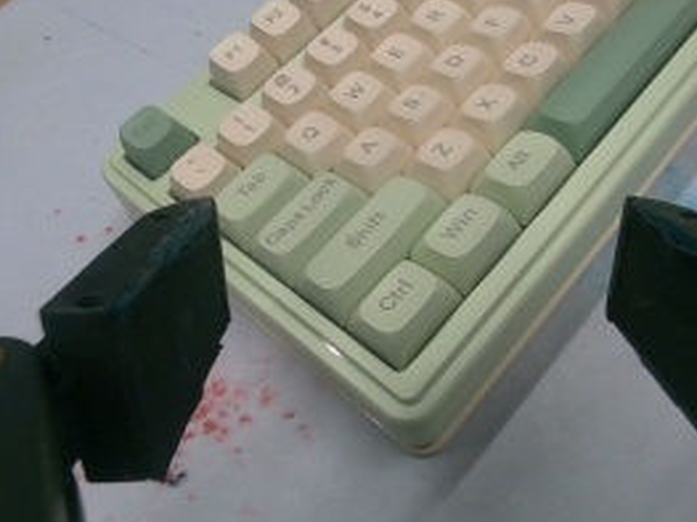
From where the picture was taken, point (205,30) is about 282mm away.
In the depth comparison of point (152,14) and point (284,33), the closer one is point (284,33).
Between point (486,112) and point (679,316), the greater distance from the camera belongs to point (486,112).
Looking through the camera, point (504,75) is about 159mm away.
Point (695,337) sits 83mm from the camera.
